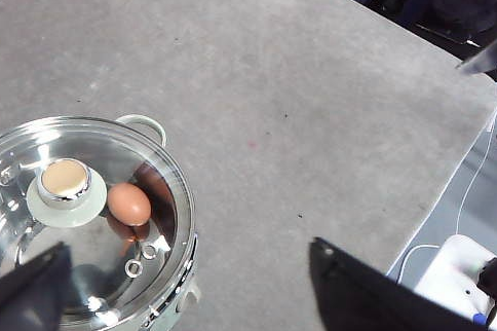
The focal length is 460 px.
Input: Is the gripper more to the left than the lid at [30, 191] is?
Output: No.
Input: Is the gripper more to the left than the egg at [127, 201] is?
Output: No.
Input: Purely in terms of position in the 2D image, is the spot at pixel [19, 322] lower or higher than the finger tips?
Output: Lower.
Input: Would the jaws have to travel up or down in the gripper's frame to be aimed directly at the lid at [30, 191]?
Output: Down.
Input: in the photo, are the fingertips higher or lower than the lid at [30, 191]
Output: Lower.
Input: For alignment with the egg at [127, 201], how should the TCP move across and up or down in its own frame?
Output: Left by 7.0 centimetres / down by 15.6 centimetres.
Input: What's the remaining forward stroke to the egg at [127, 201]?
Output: 36.1 centimetres.
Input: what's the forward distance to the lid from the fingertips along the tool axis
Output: 27.7 centimetres.
